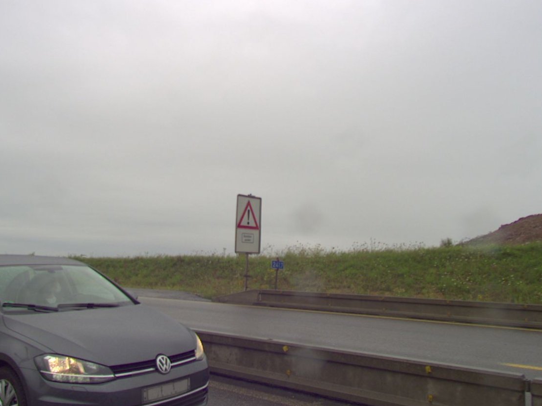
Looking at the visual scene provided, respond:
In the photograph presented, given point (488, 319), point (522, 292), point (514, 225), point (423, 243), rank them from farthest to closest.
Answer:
point (514, 225) > point (423, 243) > point (522, 292) > point (488, 319)

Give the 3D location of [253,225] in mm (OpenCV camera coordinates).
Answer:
(-745, 884, 19587)

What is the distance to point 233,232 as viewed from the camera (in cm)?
1685

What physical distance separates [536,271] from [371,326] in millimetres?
9760

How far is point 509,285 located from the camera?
17.3 meters

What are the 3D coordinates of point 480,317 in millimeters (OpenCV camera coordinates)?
(4508, 2440, 11139)

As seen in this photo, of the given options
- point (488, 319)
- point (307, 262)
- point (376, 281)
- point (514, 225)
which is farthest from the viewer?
point (514, 225)

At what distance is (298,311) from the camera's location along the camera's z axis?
1322 cm

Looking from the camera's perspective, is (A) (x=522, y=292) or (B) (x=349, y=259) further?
(B) (x=349, y=259)

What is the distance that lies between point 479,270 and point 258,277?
33.6 ft

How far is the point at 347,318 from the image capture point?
39.2 ft

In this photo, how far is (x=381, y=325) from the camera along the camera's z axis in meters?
10.6

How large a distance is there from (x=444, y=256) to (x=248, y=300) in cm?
982

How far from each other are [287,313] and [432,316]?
3474mm

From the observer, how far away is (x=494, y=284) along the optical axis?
58.4 ft

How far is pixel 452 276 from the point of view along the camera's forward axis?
18956mm

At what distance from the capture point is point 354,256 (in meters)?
24.3

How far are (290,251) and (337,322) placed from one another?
15.8 meters

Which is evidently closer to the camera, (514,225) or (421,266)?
(421,266)

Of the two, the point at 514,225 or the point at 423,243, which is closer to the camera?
the point at 423,243

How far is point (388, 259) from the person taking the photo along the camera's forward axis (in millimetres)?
22262

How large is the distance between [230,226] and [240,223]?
336 millimetres

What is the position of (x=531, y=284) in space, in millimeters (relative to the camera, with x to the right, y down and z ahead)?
(8542, 2662, 17267)
